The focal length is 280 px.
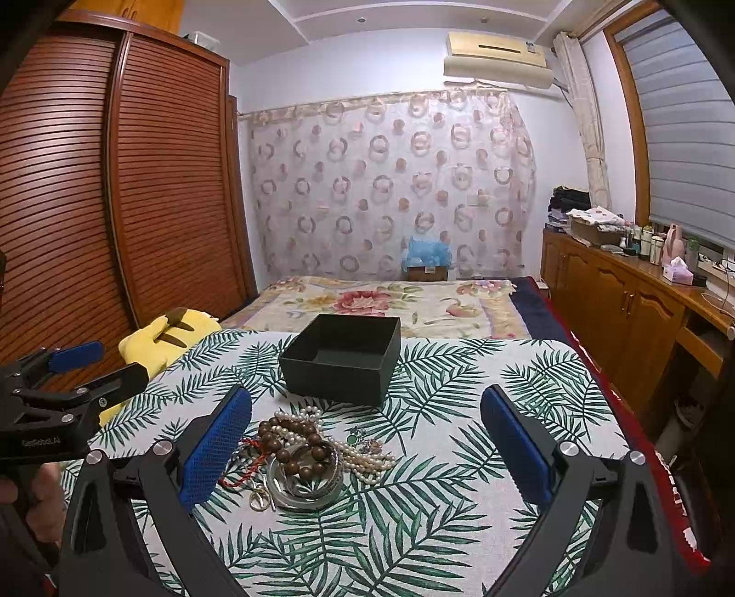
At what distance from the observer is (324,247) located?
90.06 inches

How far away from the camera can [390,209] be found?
2.102 m

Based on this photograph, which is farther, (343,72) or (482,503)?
(343,72)

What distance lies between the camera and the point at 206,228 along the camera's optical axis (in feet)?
3.693

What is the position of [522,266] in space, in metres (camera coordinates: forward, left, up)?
(2.046, -1.283, 0.354)

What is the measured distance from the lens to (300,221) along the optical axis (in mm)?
2230

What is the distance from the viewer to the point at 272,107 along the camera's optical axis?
1868 mm

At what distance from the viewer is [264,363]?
16.62 inches

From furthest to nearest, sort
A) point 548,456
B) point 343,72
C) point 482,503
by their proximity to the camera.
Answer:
point 343,72 → point 482,503 → point 548,456

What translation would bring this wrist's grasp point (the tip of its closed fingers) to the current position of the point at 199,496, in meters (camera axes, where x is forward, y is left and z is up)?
(-0.068, 0.052, -0.020)

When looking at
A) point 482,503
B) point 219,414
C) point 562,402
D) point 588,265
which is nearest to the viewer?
point 219,414

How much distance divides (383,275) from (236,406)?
2243mm

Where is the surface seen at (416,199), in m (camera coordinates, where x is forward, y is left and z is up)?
(2.043, -0.387, 0.853)

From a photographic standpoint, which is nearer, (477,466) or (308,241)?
(477,466)

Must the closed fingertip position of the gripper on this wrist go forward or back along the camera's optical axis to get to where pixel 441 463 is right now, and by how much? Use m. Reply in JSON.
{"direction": "forward", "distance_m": 0.108}

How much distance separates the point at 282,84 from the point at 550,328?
2.617 meters

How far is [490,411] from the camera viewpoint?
9.9 centimetres

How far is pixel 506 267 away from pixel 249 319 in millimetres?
1911

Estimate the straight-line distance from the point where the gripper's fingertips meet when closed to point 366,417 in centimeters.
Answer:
19.8

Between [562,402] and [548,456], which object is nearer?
[548,456]

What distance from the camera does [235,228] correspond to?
1.356 meters

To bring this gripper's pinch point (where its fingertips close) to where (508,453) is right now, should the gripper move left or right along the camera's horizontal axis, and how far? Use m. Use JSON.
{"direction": "right", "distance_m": 0.049}

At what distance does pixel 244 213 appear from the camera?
2114mm

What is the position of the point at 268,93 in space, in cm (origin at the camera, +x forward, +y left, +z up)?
(182.9, 84.9, 189.1)

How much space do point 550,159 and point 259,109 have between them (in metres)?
2.475

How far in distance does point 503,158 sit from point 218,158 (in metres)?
1.935

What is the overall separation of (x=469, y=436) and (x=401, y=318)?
36.41 inches
